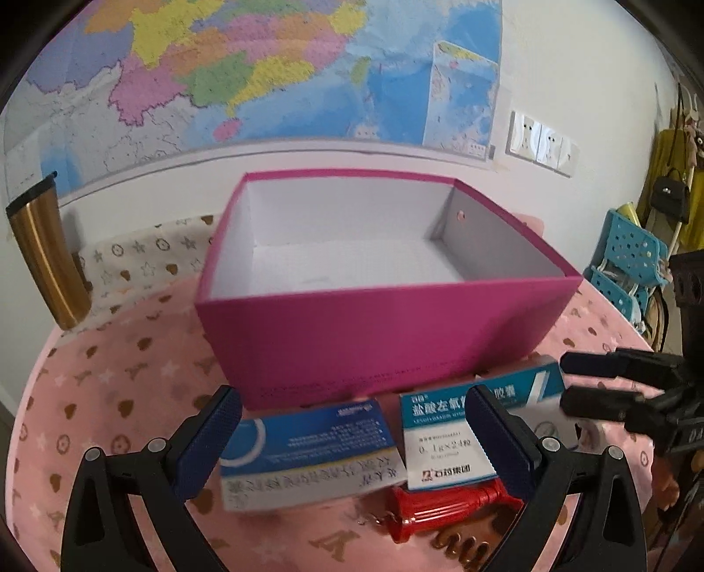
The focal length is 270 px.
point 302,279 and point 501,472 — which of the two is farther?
point 302,279

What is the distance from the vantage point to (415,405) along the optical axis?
0.16 metres

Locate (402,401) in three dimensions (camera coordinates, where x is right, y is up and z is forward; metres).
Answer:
(0.032, -0.060, 0.167)

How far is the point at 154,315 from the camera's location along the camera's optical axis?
24.7 centimetres

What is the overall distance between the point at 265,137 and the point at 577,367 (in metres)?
0.41

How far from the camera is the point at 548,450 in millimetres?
59

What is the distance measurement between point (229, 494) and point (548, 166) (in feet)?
2.28

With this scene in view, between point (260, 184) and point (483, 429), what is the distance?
0.33 meters

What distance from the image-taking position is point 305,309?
128 mm

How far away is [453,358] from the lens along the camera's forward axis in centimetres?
19.4

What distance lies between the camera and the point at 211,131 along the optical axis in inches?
10.10

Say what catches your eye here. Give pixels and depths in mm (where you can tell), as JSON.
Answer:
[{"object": "magenta box", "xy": [387, 339], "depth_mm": 158}, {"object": "gold tumbler", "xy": [49, 255]}, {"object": "blue perforated basket", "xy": [625, 260]}]

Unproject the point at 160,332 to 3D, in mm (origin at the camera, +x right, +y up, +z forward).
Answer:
(-201, -24, 230)

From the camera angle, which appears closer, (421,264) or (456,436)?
(456,436)

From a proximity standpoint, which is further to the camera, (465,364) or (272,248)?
(272,248)

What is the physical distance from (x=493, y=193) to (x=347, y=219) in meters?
0.29

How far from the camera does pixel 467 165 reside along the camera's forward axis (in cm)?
38.0

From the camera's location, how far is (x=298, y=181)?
0.987 feet
